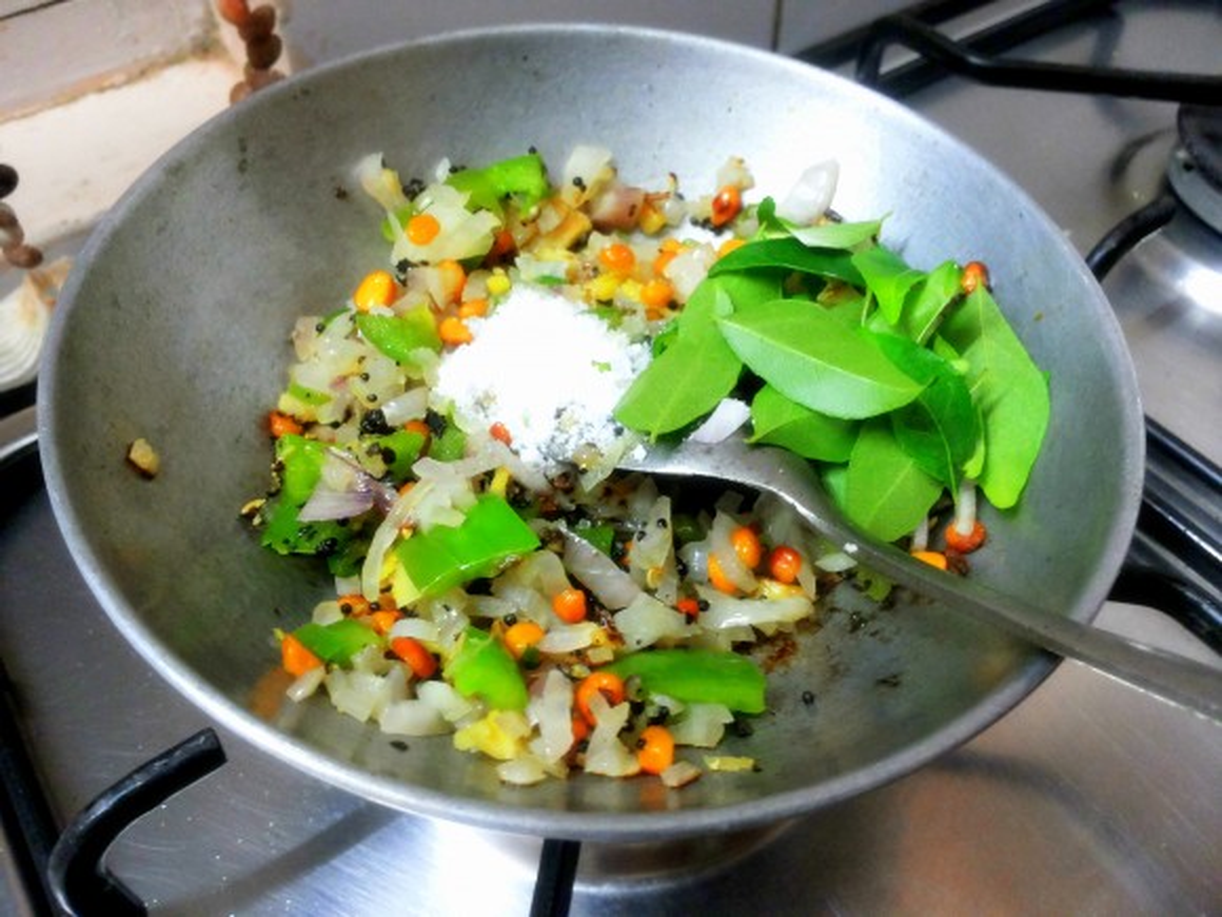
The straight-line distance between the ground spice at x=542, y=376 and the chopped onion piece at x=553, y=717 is 8 centimetres.
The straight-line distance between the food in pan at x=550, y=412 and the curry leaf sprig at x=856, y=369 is 7 centimetres.
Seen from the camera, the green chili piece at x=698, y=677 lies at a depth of 34 centimetres.
